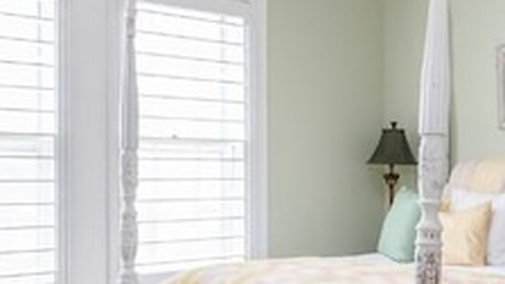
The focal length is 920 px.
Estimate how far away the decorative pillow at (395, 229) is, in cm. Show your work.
Endpoints: (405, 187), (395, 261)
Physical size ≈ 35.8 cm
Size in the image = √((405 - 395)² + (261 - 187)²) = 75 px
Depth = focal length × physical size / size in the image = 920 × 35.8 / 75 = 439.1 cm
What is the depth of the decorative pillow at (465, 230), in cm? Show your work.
Endpoints: (474, 202), (474, 266)
Physical size ≈ 28.1 cm
Size in the image = 266 - 202 = 64 px
Depth = focal length × physical size / size in the image = 920 × 28.1 / 64 = 403.9 cm
